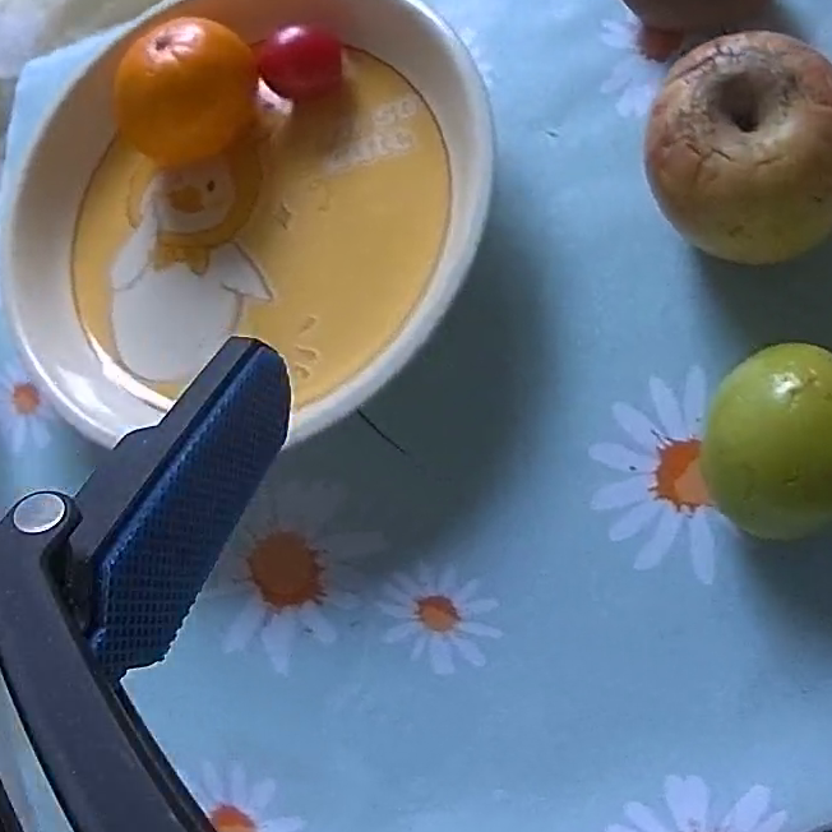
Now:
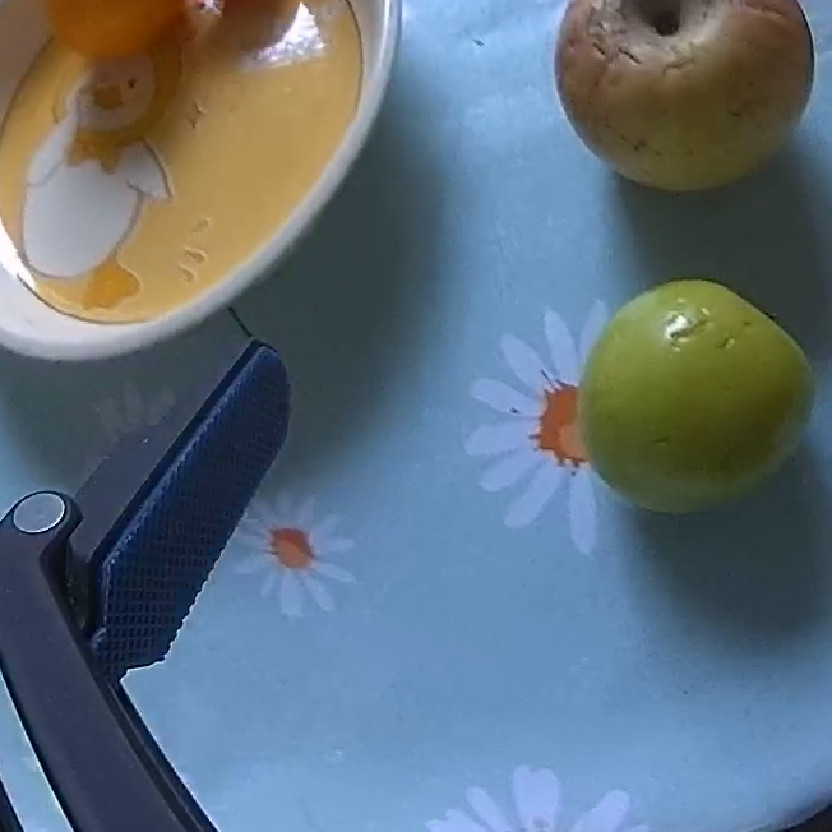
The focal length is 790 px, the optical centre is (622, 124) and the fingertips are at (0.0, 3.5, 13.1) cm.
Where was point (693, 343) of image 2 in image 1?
[806, 399]
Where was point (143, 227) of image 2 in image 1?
[247, 328]
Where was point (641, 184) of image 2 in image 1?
[727, 260]
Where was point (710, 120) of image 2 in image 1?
[796, 206]
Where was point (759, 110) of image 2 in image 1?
out of view
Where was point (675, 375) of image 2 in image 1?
[795, 427]
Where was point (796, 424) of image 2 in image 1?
out of view
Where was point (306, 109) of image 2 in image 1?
[401, 207]
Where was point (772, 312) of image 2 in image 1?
out of view
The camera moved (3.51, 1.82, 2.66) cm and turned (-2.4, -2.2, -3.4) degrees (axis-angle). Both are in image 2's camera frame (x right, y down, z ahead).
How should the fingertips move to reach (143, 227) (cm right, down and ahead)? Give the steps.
Same point in image 1: (247, 328)
Lens distortion: too large to triangulate
Depth by eye: about 22.6 cm
Right of the camera: about -15.9 cm
Down from the camera: about 3.4 cm
From the fingertips = (right, down, depth) - fingertips = (-15.9, 3.4, 22.6) - (0.0, 3.5, 13.1) = (-15.9, -0.1, 9.5) cm
Is that point where the fingertips would close? no
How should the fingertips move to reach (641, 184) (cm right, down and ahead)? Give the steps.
Same point in image 1: (727, 260)
Lens distortion: small
With the camera's turn undone = (727, 260) rotated by (2.4, 2.2, 3.4) degrees = (750, 234)
Disparity in x = 750 - 641 = 109 px
Pixels from centre = 750 - 622 = 128 px
Depth = (focal length * move right - pixels from centre * move ahead) / disparity = (790 * 3.51 - 128 * 2.66) / 109 = (2772.9 - 340.48) / 109 = 2432.42 / 109 = 22.3 cm
Right of the camera = (x - centre x) * depth / focal length = (641 - 622) * 22.3 / 790 = 0.5 cm
Down from the camera = (y - centre y) * depth / focal length = (184 - 124) * 22.3 / 790 = 1.7 cm
From the fingertips = (right, down, depth) - fingertips = (0.5, 1.7, 22.3) - (0.0, 3.5, 13.1) = (0.5, -1.8, 9.2) cm
Is that point where the fingertips would close? no
